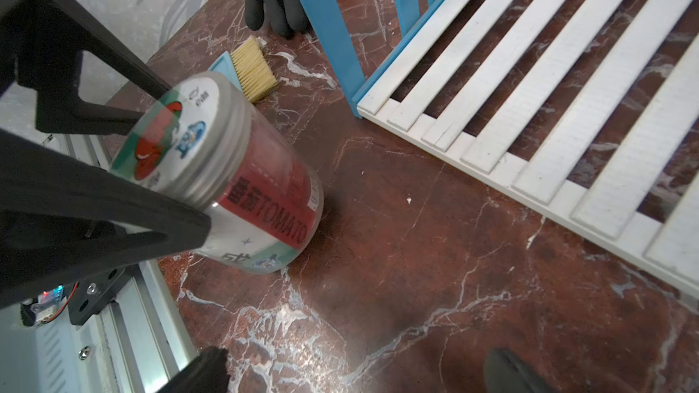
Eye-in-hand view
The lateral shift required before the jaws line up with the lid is 0.076 m left.
